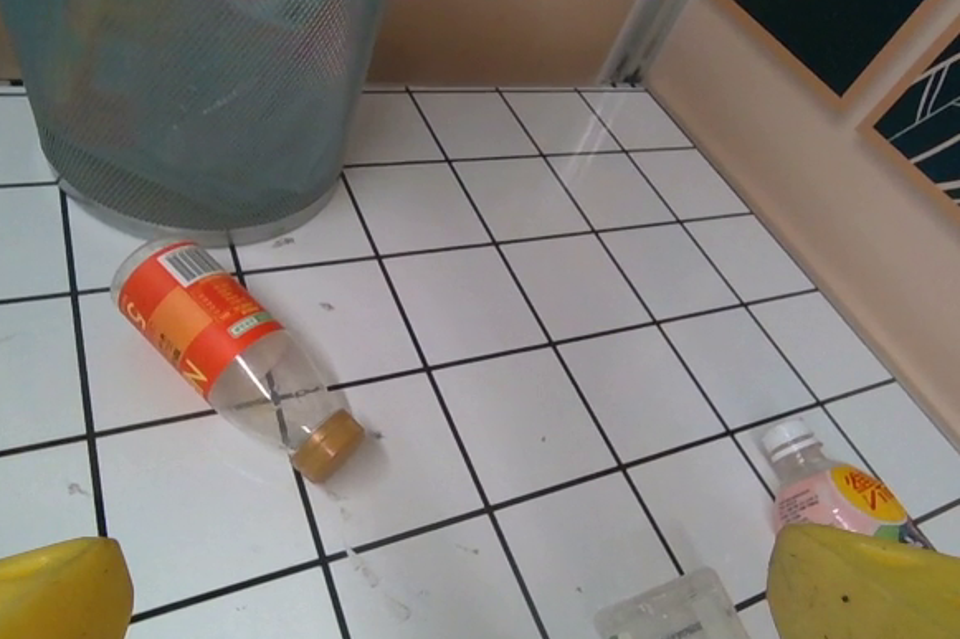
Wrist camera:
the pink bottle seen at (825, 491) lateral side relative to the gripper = right
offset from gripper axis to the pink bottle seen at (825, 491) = right 23 centimeters, down 18 centimeters
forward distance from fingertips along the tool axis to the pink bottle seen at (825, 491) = 23 centimeters
